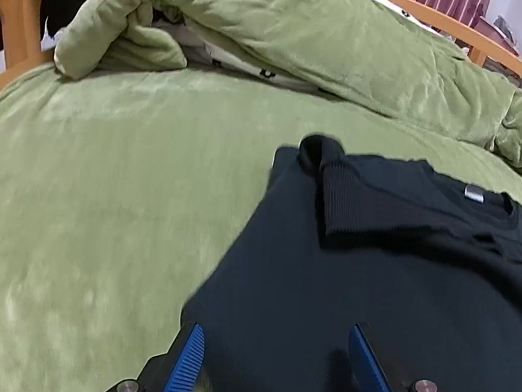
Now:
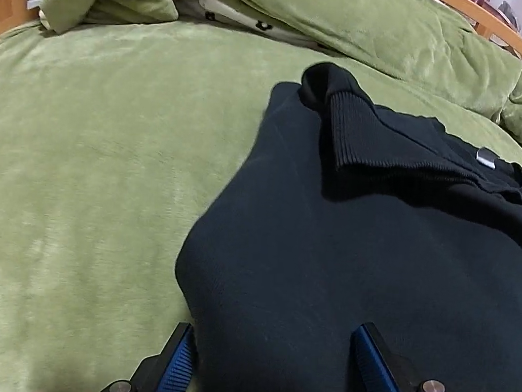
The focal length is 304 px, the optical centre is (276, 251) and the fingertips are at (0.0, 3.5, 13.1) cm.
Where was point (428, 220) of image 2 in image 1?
[407, 268]
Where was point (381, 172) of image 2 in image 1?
[365, 233]
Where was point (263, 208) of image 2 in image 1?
[269, 269]
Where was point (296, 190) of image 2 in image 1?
[295, 252]
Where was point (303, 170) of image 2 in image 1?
[300, 233]
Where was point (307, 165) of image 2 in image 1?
[305, 227]
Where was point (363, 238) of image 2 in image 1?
[347, 288]
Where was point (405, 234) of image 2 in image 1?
[383, 282]
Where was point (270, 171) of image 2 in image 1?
[273, 236]
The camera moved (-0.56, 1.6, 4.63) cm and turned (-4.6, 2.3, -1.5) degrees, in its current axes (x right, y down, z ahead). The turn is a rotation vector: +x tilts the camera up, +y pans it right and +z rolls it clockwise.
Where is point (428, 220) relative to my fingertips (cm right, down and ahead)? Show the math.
In image 1: (407, 268)
Lens distortion: too large to triangulate
Depth by eye ≈ 16.6 cm
Right of the camera ≈ 9.1 cm
Down from the camera ≈ -1.8 cm
From the fingertips = (right, down, depth) - fingertips = (9.1, -1.8, 16.6) - (0.0, 3.5, 13.1) = (9.1, -5.3, 3.5) cm
Between the fingers? no
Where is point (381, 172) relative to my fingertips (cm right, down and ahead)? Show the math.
In image 1: (365, 233)
Lens distortion: too large to triangulate
Depth by eye ≈ 15.4 cm
Right of the camera ≈ 5.7 cm
Down from the camera ≈ -4.3 cm
From the fingertips = (right, down, depth) - fingertips = (5.7, -4.3, 15.4) - (0.0, 3.5, 13.1) = (5.7, -7.8, 2.3) cm
Between the fingers? no
